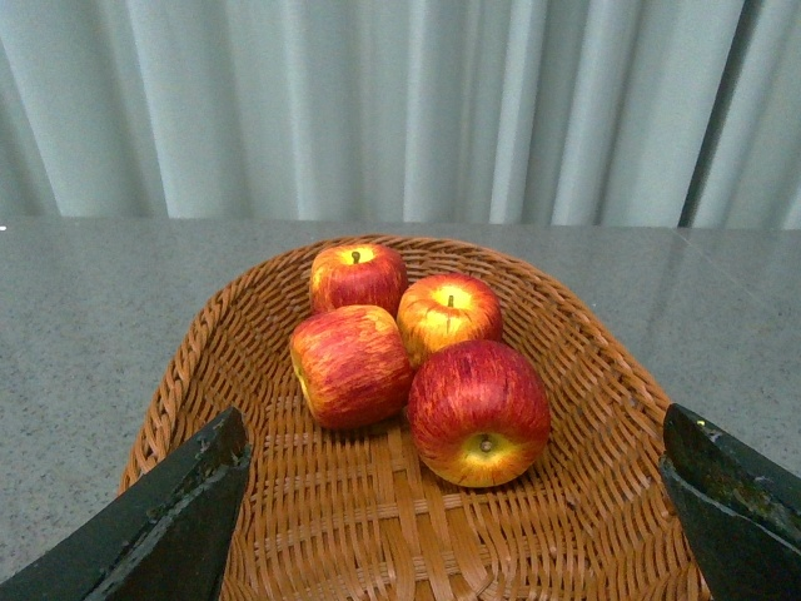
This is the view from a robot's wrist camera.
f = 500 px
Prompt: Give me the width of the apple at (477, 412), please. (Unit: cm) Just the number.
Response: 6.4

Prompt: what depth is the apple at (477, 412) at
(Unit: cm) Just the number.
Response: 22.2

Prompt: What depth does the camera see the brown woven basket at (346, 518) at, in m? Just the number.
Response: 0.242

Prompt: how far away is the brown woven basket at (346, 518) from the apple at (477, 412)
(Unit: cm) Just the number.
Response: 8.5

